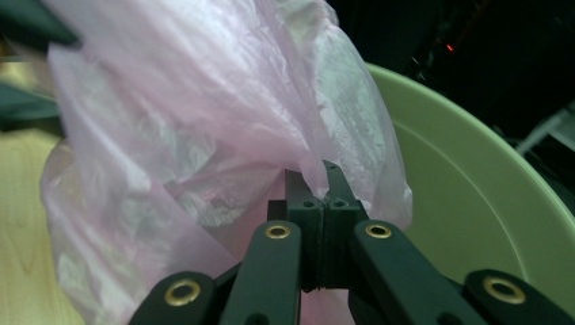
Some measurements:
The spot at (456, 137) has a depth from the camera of 20 cm.
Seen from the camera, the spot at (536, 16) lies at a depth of 125 cm.
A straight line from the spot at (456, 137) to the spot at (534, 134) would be 176 cm long.
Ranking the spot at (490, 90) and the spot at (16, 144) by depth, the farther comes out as the spot at (490, 90).
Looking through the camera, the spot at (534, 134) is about 151 cm away.
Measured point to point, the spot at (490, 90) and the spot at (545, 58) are 23 cm apart.
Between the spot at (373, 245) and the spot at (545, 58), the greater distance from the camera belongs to the spot at (545, 58).
